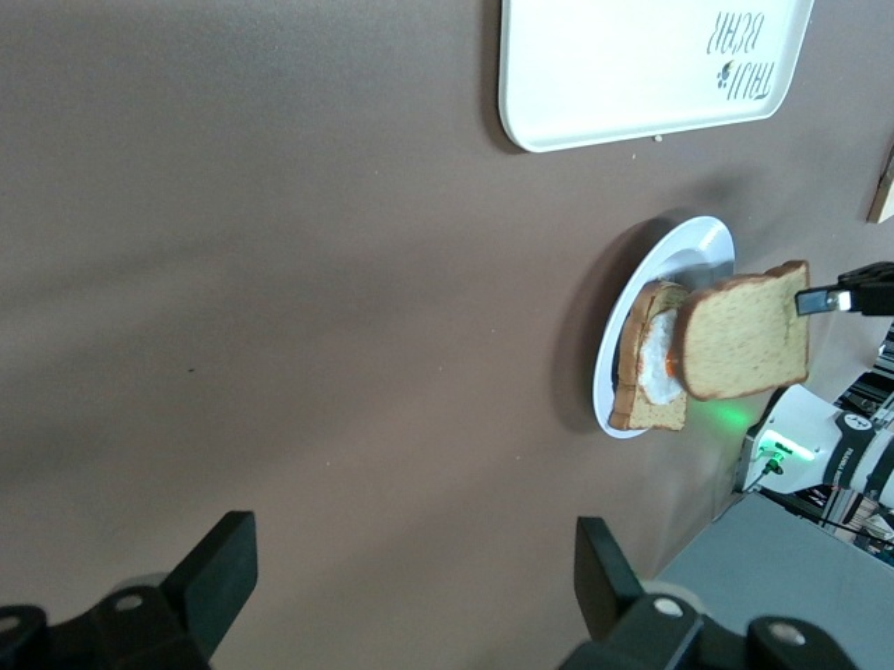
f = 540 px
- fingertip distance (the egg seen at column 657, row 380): 0.384m
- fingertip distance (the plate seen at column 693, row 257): 0.434m
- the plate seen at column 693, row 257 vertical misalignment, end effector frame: 0.110m up
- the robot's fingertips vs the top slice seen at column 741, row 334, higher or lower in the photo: lower
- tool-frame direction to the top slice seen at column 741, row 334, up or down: up
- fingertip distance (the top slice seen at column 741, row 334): 0.422m
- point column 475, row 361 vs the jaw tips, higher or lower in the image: higher
